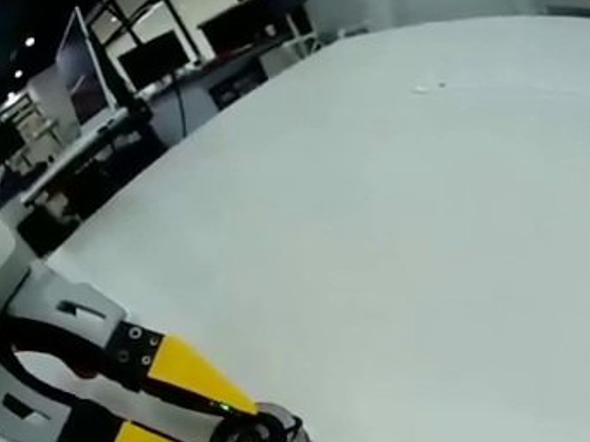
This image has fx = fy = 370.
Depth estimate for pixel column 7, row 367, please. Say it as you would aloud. eleven centimetres
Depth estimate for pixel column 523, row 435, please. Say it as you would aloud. ten centimetres
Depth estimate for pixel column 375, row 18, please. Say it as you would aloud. one hundred ninety-five centimetres
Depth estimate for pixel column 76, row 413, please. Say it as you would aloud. eleven centimetres
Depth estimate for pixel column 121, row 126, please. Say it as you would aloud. sixty-three centimetres
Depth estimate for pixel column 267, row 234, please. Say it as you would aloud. twenty-eight centimetres
